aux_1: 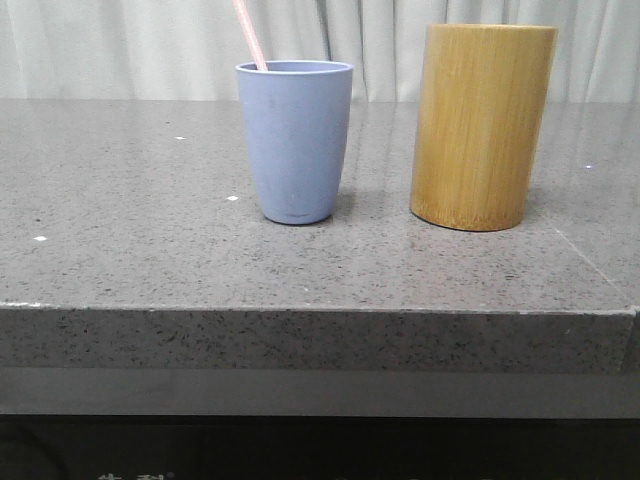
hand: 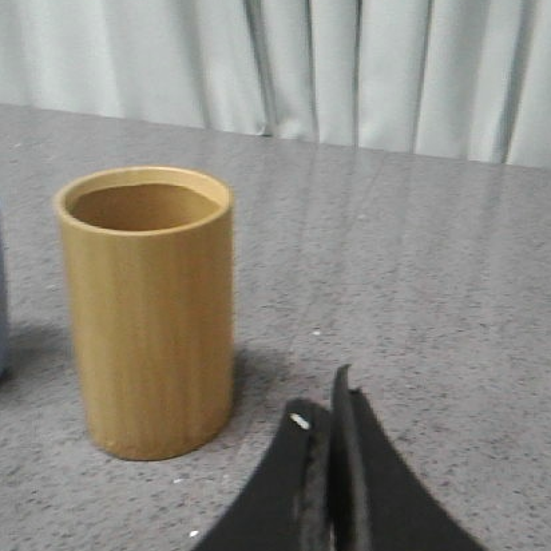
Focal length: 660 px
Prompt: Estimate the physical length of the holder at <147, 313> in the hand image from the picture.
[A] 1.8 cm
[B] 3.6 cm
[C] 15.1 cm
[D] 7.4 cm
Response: C

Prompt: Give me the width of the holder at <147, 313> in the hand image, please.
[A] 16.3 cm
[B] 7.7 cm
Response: B

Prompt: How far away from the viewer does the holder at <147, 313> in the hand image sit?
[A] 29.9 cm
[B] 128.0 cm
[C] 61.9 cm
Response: A

